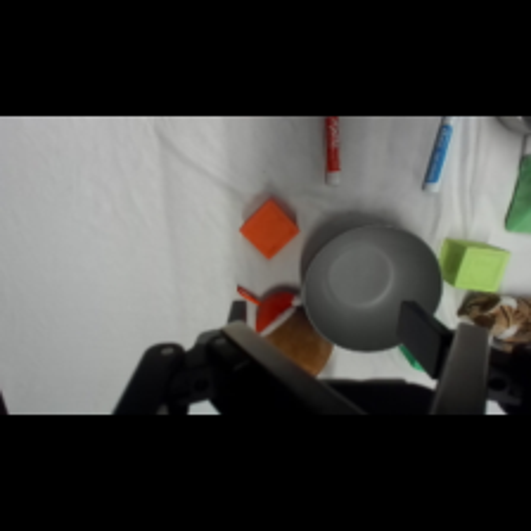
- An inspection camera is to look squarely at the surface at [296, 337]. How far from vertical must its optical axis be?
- 60°
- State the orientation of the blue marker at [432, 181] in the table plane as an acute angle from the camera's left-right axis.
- 84°
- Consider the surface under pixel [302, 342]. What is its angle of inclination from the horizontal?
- 60°
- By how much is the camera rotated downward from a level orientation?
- 73°
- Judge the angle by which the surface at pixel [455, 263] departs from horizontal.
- 87°
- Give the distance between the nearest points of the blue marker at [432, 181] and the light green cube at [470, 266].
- 6.9 cm
